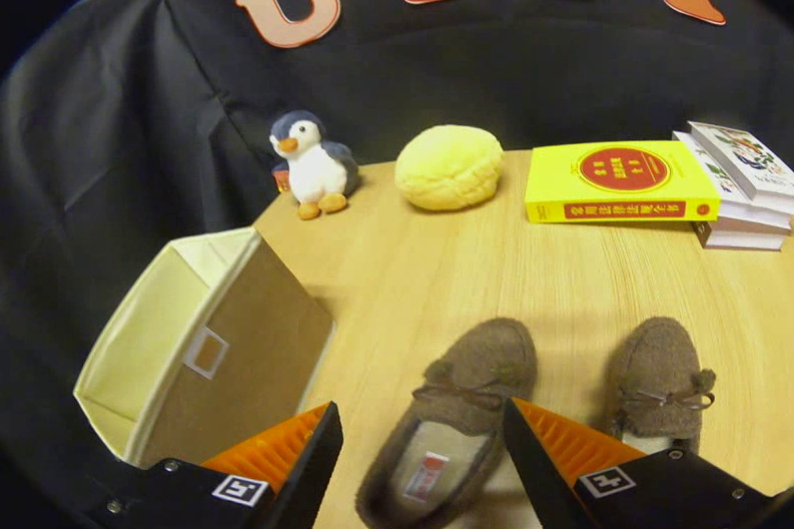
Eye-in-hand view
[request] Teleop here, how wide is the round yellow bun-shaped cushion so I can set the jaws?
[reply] Approx. 157 mm
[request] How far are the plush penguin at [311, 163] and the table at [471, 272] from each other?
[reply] Approx. 376 mm
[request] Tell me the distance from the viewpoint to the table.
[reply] Approx. 396 mm
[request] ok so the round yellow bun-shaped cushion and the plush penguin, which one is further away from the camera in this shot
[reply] The plush penguin
